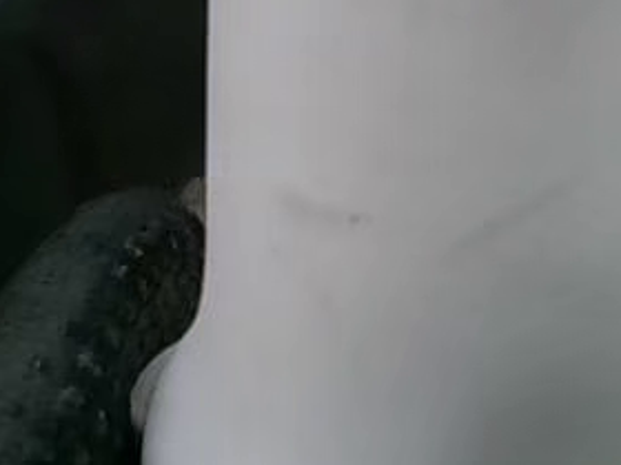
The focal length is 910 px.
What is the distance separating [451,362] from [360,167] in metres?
0.013

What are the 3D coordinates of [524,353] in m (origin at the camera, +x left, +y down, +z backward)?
(-0.013, 0.007, -0.056)

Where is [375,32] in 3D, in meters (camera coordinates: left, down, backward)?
(-0.004, -0.012, -0.054)

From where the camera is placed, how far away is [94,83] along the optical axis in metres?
0.296

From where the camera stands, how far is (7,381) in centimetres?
6.3

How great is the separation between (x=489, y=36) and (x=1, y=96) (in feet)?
0.816

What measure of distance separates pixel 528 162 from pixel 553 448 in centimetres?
1.8

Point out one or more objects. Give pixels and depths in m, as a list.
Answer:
- leg [497,145]: 0.053 m

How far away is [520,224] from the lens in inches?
2.13

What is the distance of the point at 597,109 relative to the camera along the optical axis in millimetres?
53

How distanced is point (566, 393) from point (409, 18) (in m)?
0.025

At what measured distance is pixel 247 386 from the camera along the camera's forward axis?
6.1cm

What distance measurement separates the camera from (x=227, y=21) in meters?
0.061

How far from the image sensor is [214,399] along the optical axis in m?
0.063

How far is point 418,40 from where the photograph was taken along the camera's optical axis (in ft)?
0.175
